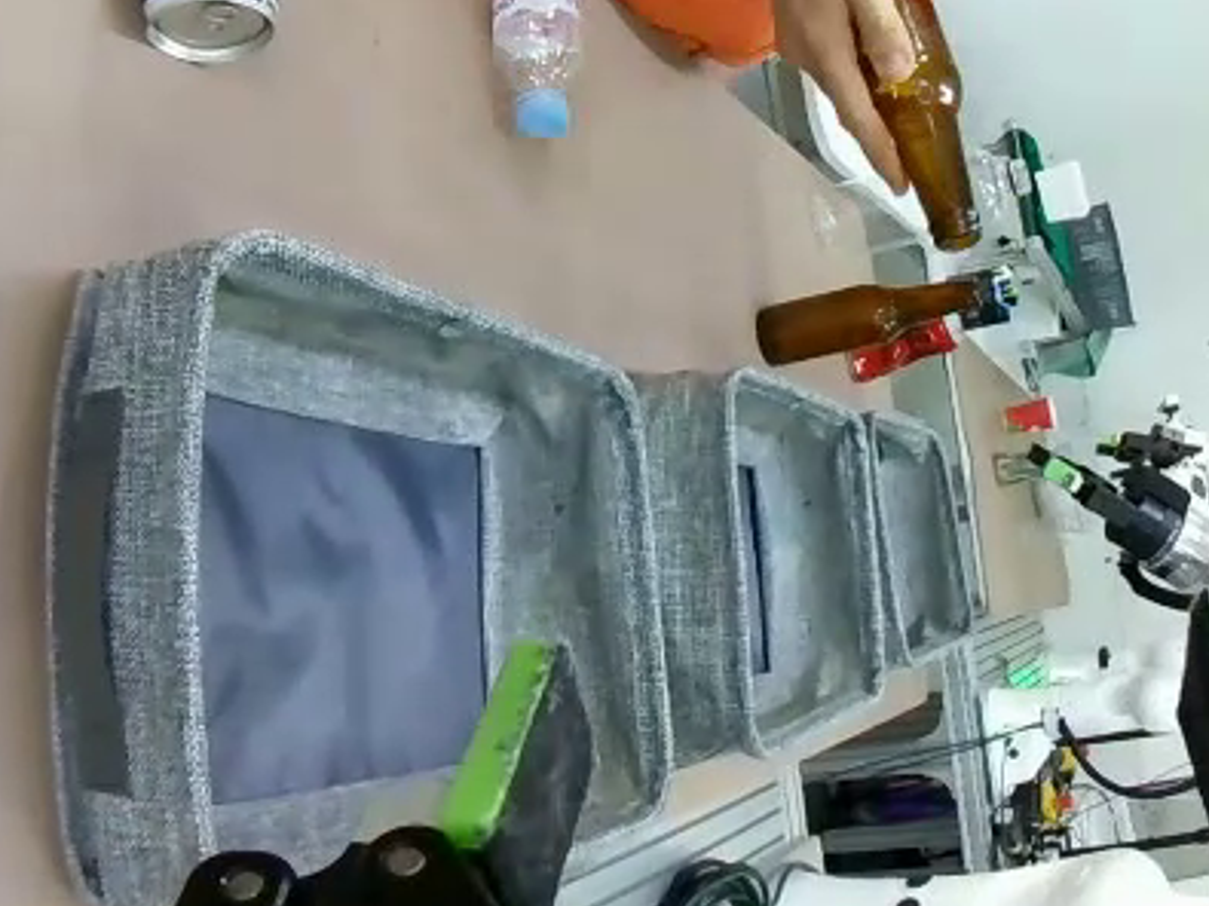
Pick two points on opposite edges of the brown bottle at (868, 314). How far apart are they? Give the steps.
Real size ≈ 19.0 cm
Opposite edges: (761, 336), (980, 293)
Size in pixels = √((980 - 761)² + (336 - 293)²) = 223 px
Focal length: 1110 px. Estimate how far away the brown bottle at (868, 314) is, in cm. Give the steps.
Depth = focal length · real size / size in pixels = 1110 · 19.0 / 223 = 94.6 cm
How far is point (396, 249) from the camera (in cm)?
53.3
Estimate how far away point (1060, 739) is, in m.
2.10
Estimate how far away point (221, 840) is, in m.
0.35
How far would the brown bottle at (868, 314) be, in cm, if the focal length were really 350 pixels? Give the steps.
Depth = focal length · real size / size in pixels = 350 · 19.0 / 223 = 29.8 cm
